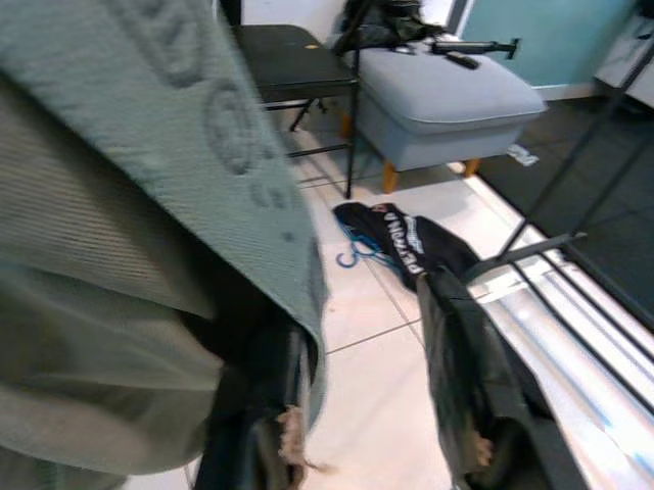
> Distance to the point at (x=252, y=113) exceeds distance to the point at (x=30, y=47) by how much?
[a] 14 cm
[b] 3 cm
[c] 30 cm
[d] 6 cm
[b]
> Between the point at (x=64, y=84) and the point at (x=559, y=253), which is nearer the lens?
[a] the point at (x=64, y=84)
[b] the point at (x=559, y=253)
[a]
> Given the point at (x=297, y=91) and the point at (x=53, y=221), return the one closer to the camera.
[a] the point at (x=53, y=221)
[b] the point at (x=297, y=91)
[a]
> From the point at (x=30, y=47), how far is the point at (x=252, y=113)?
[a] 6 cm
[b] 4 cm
[b]
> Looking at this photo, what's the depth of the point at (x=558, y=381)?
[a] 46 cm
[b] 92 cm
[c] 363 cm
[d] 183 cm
[b]
